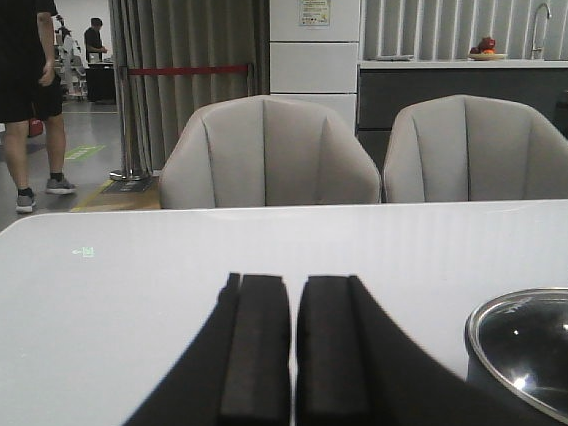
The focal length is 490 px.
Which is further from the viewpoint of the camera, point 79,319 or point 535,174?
point 535,174

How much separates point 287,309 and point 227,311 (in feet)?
0.041

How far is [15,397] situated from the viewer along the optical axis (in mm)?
412

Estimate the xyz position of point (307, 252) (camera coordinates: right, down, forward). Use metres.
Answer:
(0.033, 0.055, 0.689)

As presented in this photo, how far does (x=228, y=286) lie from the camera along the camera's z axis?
0.111 m

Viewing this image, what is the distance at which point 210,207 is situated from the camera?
1.091 m

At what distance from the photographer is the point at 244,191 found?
1134mm

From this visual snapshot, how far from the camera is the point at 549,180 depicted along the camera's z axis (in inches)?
43.85

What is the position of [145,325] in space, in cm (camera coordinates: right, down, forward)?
(-14.1, 11.5, 51.3)

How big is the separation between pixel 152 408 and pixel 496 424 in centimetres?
4.8

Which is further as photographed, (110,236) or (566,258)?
(110,236)

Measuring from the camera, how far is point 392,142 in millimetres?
1132

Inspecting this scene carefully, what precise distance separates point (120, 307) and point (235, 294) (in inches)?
18.92

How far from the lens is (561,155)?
1097mm

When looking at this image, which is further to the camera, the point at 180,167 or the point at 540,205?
the point at 180,167

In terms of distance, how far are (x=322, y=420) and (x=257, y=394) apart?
0.011m

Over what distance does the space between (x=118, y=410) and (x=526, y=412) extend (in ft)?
0.964

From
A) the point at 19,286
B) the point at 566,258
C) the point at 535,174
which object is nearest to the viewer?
the point at 19,286

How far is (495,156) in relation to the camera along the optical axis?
3.831 feet

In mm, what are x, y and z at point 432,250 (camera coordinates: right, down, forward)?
(210, 53, 692)

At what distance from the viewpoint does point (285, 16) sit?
297.5 centimetres

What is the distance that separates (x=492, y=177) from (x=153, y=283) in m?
0.889

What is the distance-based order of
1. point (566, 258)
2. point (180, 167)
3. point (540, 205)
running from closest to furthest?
point (566, 258) → point (540, 205) → point (180, 167)
